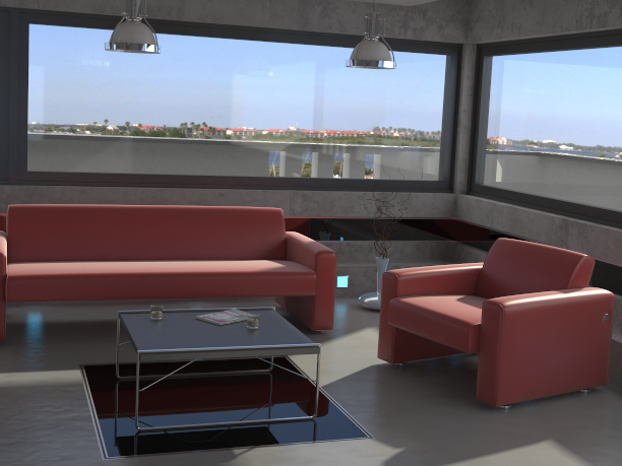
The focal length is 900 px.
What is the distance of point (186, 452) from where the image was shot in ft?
15.0

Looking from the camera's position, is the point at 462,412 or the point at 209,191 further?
the point at 209,191

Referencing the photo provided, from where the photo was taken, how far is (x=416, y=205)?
890 cm

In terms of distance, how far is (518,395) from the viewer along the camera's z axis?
5.43m

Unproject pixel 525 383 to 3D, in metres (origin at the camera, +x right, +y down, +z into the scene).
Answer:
(1.30, 0.91, 5.45)

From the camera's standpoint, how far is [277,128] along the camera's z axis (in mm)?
8499

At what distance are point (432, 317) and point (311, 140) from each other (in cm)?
336

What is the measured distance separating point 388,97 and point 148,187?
250cm

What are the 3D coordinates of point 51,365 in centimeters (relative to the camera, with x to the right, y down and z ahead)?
(-168, 86, 589)

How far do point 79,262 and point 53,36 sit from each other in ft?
7.16

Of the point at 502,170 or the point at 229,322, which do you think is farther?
the point at 502,170

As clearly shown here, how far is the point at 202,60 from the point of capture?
8.18 m

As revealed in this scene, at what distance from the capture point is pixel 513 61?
8343 mm

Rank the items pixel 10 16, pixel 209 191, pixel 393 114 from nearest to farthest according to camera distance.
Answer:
1. pixel 10 16
2. pixel 209 191
3. pixel 393 114

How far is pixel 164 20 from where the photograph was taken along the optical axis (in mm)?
7951

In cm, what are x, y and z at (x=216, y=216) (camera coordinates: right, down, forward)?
(-78, -14, 747)

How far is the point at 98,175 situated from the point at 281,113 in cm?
179

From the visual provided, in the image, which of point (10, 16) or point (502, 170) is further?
point (502, 170)

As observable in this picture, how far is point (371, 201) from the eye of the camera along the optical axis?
8.74 meters

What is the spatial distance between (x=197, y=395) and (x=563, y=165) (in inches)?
152

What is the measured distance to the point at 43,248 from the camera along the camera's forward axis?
6977mm

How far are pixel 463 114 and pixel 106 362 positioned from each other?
4571mm

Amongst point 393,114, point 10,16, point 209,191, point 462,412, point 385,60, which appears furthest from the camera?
point 393,114
